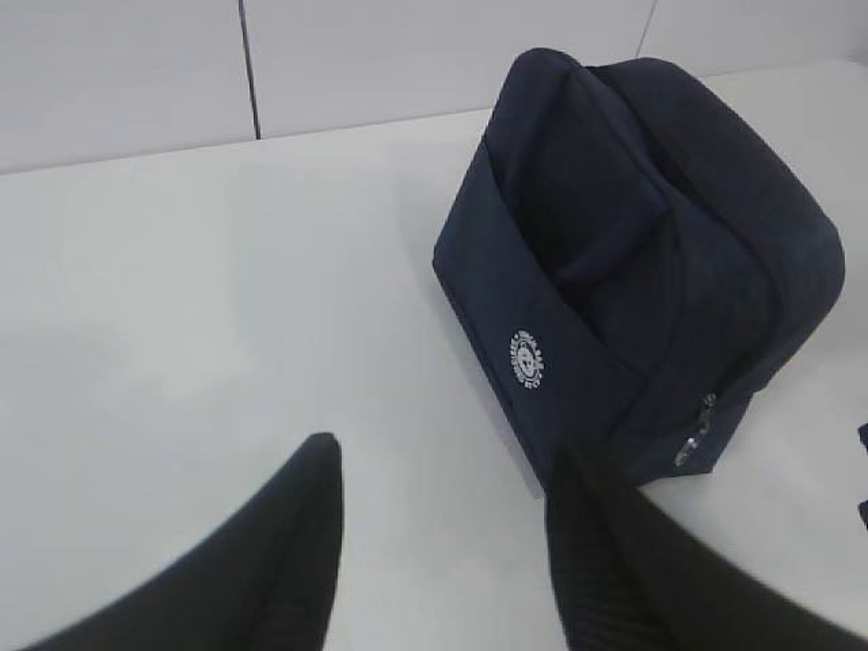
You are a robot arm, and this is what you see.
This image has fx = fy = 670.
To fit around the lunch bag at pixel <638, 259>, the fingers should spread 0.228 m.
